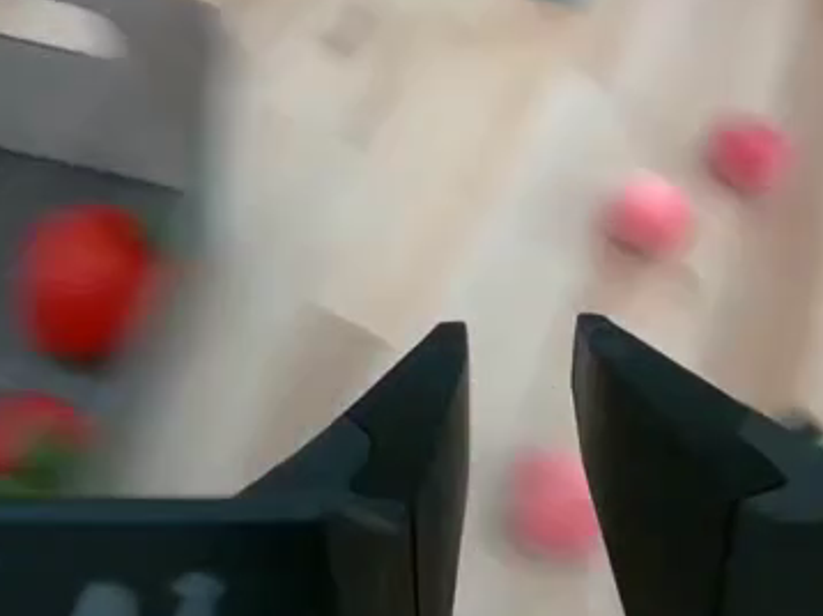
As a diptych made by cutting this image in two, which panel omits the red berry near (86, 279), left or right? Right
If the goal is to get the red berry near (86, 279) farther from the photo's vertical midline, should I tap its right or left side? Right
